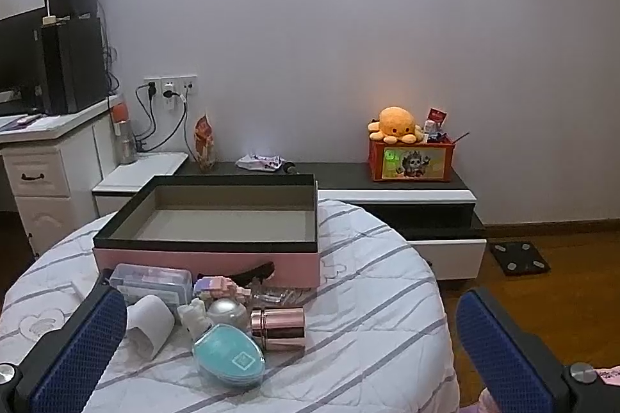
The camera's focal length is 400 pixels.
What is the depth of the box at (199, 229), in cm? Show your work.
Actual size ≈ 30.9 cm
Endpoints: (102, 228), (317, 231)
Size in pixels = √((317 - 102)² + (231 - 228)²) = 215 px
Distance = focal length · actual size / size in pixels = 400 · 30.9 / 215 = 57.5 cm
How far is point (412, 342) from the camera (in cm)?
37.1
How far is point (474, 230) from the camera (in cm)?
138.8
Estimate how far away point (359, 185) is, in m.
1.509
